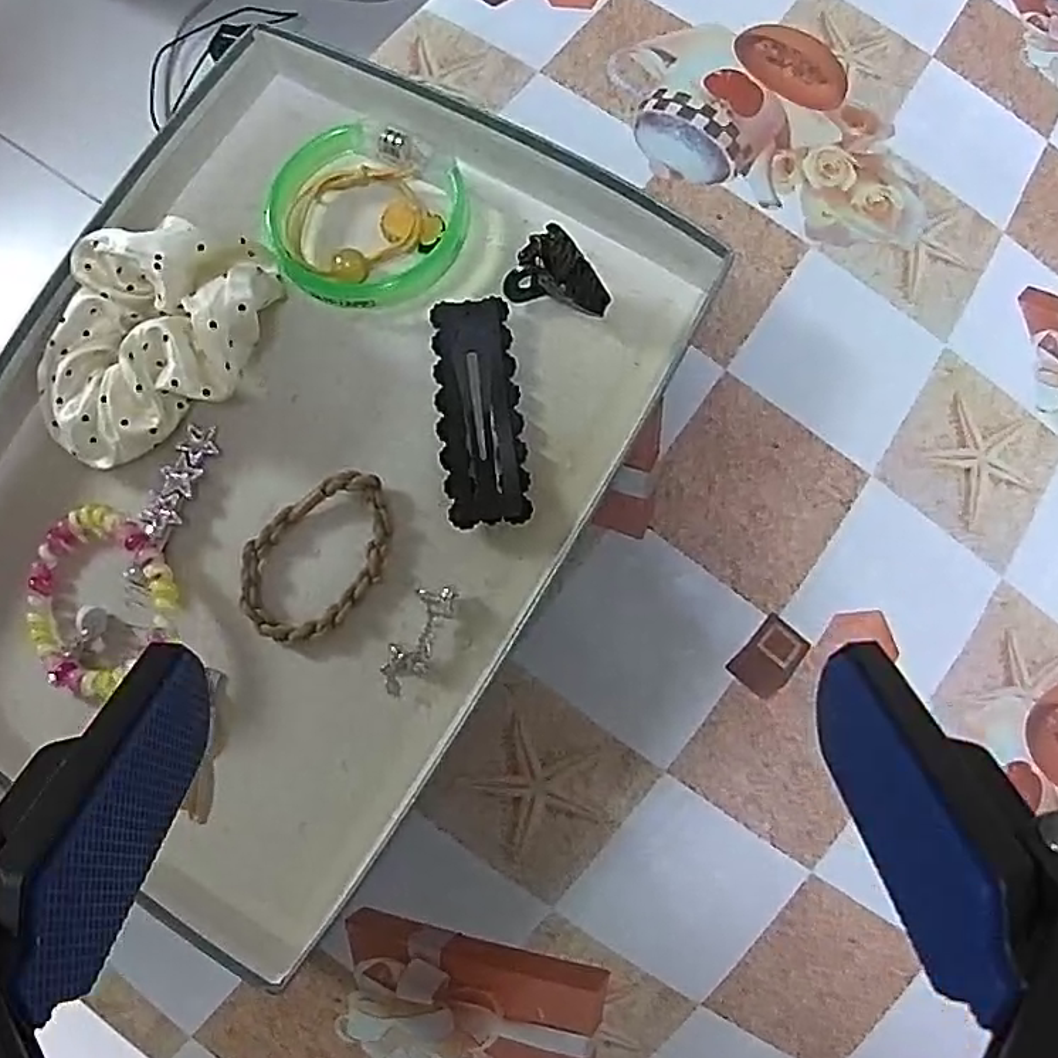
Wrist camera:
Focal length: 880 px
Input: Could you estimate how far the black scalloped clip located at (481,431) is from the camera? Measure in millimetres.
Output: 303 mm
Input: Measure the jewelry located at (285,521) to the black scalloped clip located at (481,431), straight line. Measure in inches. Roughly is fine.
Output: 3 in
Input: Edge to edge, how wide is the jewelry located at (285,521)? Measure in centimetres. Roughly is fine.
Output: 4 cm
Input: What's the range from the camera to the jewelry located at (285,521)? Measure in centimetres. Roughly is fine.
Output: 30 cm
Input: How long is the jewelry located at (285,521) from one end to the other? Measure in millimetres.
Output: 65 mm
